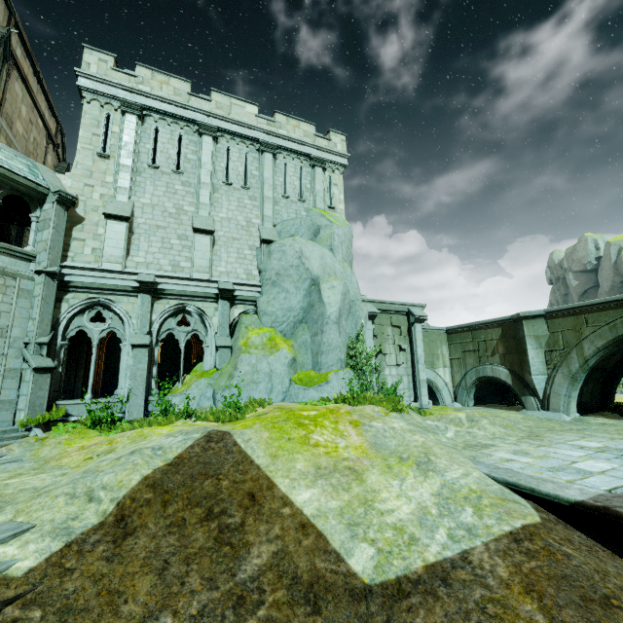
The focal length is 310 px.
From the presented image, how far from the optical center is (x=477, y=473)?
22.1 feet

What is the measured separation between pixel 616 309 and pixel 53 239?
2211 cm

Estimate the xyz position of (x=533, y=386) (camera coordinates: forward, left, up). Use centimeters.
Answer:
(1514, -1081, -367)

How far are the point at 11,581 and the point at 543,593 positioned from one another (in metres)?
6.53

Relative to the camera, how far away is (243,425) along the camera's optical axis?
8.48m

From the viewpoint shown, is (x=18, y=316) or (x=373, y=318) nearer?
(x=18, y=316)

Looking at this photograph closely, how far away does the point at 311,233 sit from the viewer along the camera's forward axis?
53.8 feet

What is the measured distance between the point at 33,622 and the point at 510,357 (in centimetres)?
1860

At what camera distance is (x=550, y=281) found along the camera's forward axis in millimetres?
58000

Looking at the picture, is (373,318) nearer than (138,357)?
No

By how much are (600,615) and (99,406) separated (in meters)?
14.0

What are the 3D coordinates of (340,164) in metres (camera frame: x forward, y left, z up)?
(19.31, -1.78, 9.14)

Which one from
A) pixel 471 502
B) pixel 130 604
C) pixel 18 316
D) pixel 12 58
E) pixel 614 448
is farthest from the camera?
pixel 12 58

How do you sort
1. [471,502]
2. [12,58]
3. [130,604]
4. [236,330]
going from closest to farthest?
[130,604] → [471,502] → [236,330] → [12,58]

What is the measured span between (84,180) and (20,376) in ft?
27.1

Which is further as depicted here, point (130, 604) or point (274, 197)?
point (274, 197)

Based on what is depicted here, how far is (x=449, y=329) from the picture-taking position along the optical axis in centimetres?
1981

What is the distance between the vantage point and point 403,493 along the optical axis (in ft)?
19.9

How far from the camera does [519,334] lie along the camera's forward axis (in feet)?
51.6

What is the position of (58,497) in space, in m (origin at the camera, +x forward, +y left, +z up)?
(5.14, 4.17, -3.08)

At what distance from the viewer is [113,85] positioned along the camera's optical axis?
14.4m

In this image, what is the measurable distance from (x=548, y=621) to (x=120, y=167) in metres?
18.2

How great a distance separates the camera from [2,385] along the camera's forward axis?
10195 millimetres
